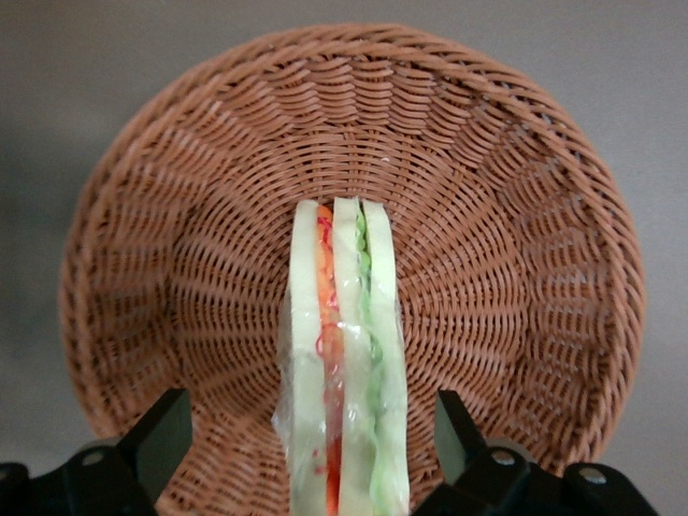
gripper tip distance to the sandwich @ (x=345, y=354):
21 mm
